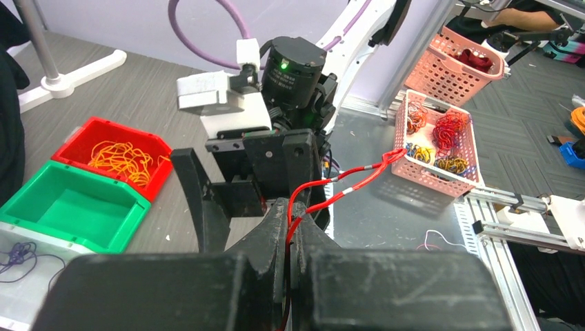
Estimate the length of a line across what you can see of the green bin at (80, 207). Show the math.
Actual size ≈ 12.2 cm
Edge pixels: (64, 239), (87, 171)
Size in pixels = sqrt((87 - 64)^2 + (239 - 171)^2) = 72 px
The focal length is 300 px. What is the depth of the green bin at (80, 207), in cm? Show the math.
Depth = focal length * actual size / size in pixels = 300 * 12.2 / 72 = 50.8 cm
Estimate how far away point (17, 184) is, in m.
0.53
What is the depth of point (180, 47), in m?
0.84
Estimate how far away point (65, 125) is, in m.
0.66
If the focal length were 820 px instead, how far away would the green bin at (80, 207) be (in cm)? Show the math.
Depth = focal length * actual size / size in pixels = 820 * 12.2 / 72 = 138.9 cm
